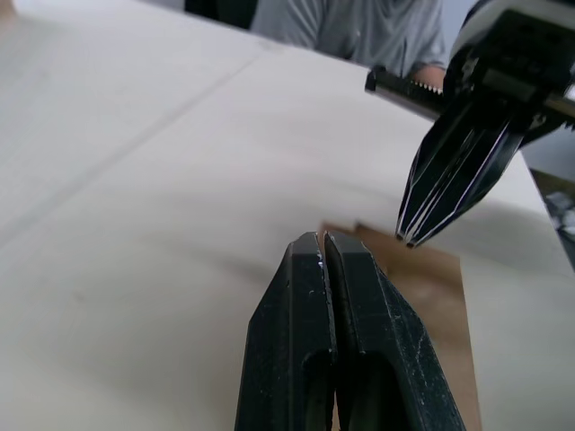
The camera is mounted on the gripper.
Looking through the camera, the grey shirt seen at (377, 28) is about 84 cm away.
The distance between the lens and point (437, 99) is 17 cm.
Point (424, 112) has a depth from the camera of 18 cm.
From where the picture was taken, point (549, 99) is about 14 cm away.
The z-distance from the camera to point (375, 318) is 6 cm.
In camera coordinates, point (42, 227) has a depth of 19 cm.
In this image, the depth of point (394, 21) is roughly 85 cm.
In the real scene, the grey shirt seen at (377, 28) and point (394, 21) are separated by 5 cm, point to point.
